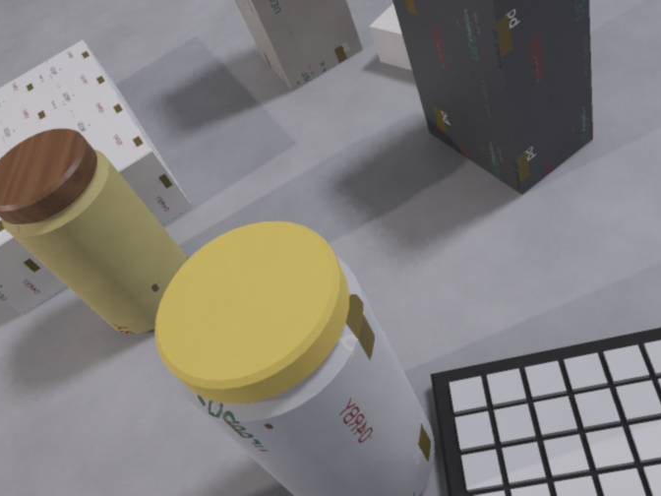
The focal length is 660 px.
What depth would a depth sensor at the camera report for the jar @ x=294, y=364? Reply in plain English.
Depth: 207 mm.
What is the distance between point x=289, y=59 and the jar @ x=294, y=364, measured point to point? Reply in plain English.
Roughly 379 mm.
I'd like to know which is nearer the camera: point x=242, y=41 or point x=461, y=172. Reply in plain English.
Point x=461, y=172 is nearer.
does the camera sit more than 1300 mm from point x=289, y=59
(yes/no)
no
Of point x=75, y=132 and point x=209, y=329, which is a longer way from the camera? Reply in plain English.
Point x=75, y=132 lies farther out.
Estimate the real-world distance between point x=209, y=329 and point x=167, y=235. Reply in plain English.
It comes to 218 mm.
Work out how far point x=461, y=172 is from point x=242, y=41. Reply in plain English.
Estimated: 297 mm.
